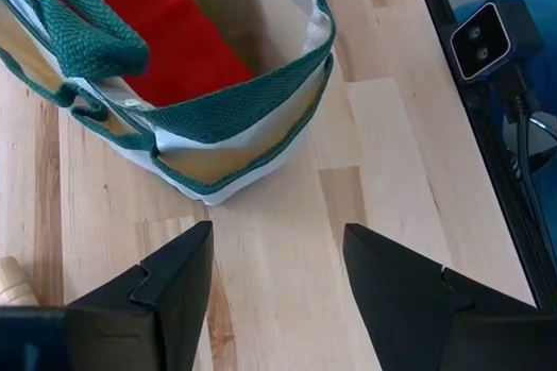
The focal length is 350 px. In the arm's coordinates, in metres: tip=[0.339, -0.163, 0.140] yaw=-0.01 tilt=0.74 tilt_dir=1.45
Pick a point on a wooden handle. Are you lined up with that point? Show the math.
Wooden handle: at (5, 274)
Where the gripper would land, going straight down: (244, 286)
Gap right in the image: about -0.149 m
Gap up in the image: about 0.005 m
Image right, in the arm's axes = (cos(yaw), sin(yaw)) = (cos(-0.01), sin(-0.01)) = (1.000, -0.010)
Image up, in the arm's axes = (-sin(yaw), cos(yaw)) = (0.010, 1.000)
Move = gap right * image right + gap up * image up = -0.149 * (1.000, -0.010) + 0.005 * (0.010, 1.000) = (-0.149, 0.006) m
Target = tip + move = (0.339, -0.163) + (-0.149, 0.006) = (0.190, -0.157) m
Length of the move = sqrt((-0.149)^2 + 0.006^2) = 0.149 m
Lined up (within 0.02 m)? 0.149 >= 0.02, so no
